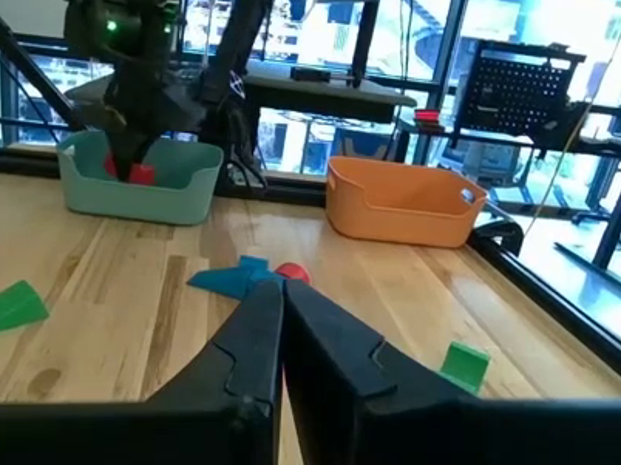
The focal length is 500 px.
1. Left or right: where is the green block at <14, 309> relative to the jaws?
Left.
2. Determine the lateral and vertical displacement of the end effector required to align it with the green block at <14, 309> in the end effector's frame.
7.3 inches left and 5.9 inches down.
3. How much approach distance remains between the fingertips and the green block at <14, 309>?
About 9.6 inches.
